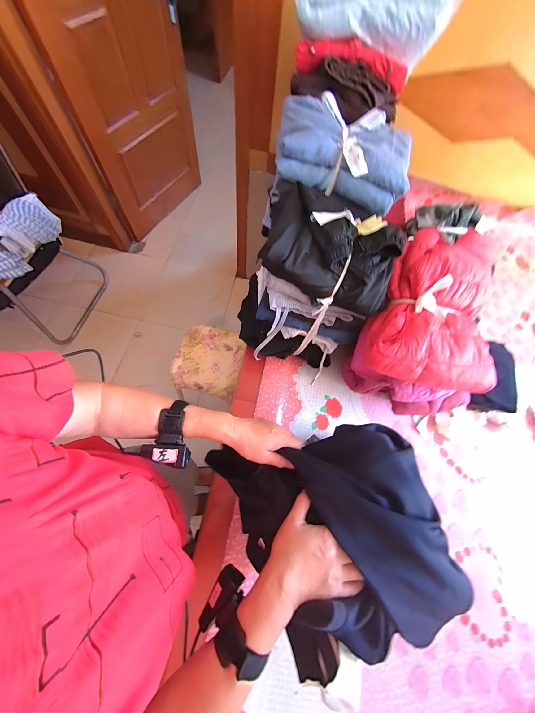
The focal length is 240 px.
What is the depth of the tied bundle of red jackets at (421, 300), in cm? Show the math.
Endpoints: (429, 228), (429, 387)
Physical size ≈ 34.8 cm
Size in the image = 387 - 228 = 159 px
Distance from the camera = focal length * physical size / size in the image = 240 * 34.8 / 159 = 52.5 cm
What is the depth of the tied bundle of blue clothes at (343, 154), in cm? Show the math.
Endpoints: (278, 131), (409, 180)
Physical size ≈ 32.7 cm
Size in the image = sqrt((409 - 278)^2 + (180 - 131)^2) = 140 px
Distance from the camera = focal length * physical size / size in the image = 240 * 32.7 / 140 = 56.1 cm
